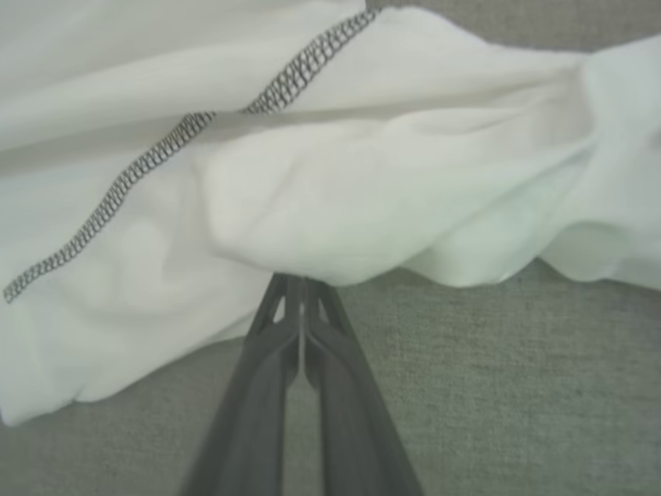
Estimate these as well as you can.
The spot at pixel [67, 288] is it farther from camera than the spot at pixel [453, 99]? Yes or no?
yes
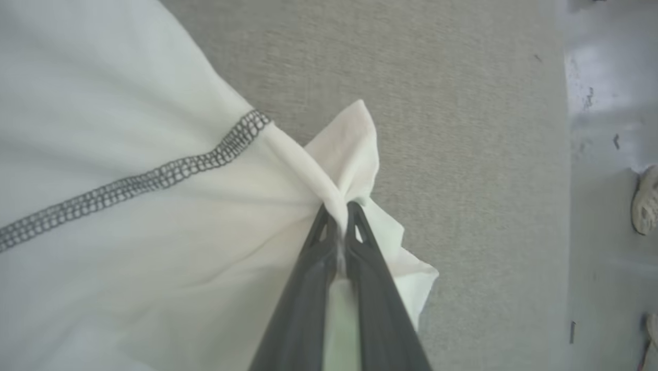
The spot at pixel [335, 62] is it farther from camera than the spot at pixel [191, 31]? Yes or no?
yes
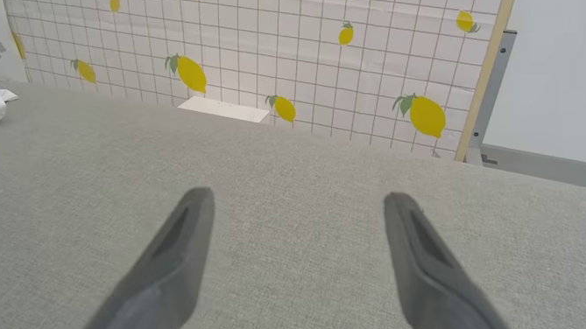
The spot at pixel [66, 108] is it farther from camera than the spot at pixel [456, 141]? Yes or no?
no
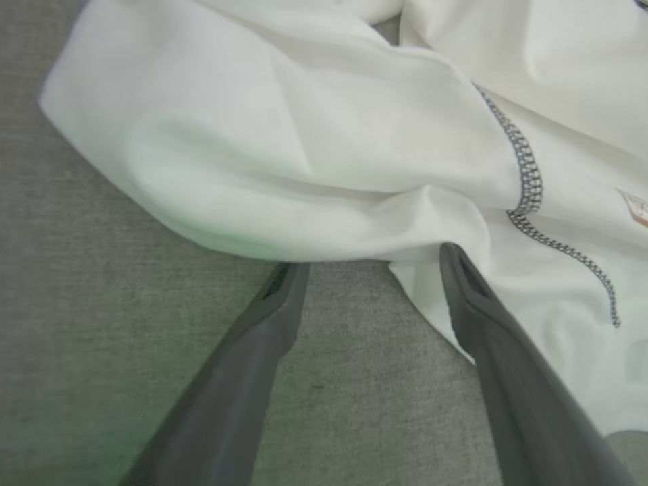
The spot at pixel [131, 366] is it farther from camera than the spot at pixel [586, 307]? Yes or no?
no
